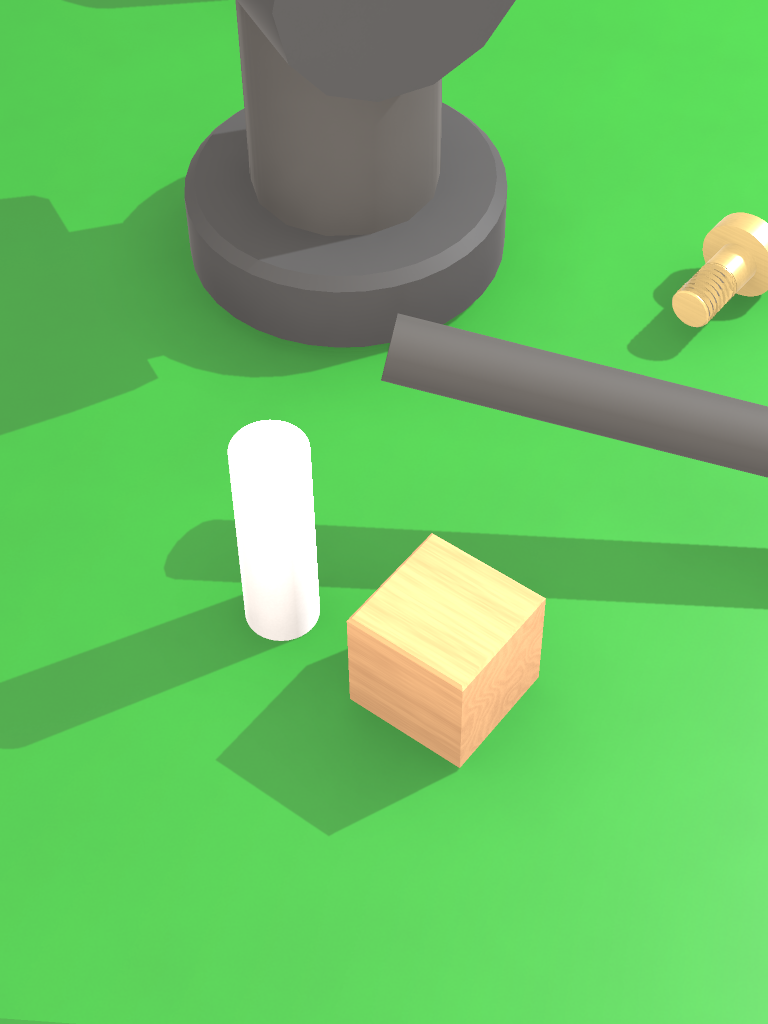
Query: Pixel (x=319, y=72) to the cylinder at pixel (x=275, y=528), how far, in centimetres? No need to be exact. Digits only.
Result: 15
Query: Report the point-to-point distance between the cube at pixel (x=445, y=648) and the bolt at pixel (x=726, y=269). (Unit: centimetres) No need to be exact. Digits only.
Result: 21
Query: need distance pixel (x=395, y=214) to pixel (x=319, y=520)
(Unit: centimetres) No need to be exact. Digits only.
Result: 12
Query: Work out whether pixel (x=395, y=214) or the cube at pixel (x=445, y=648) is the more distant one.
Result: pixel (x=395, y=214)
Query: Camera-to-cylinder at pixel (x=275, y=528) range, in centimetres? No need to be exact. Digits only.
Result: 55
Query: Figure out whether pixel (x=565, y=124) or pixel (x=364, y=718) is nearer the camera.
Result: pixel (x=364, y=718)
Query: Estimate how far from the lens the bolt at pixel (x=726, y=269) is. (Unit: centimetres) No need to be exact. Digits only.
Result: 67
Query: closer one? pixel (x=319, y=520) / pixel (x=292, y=501)
Result: pixel (x=292, y=501)
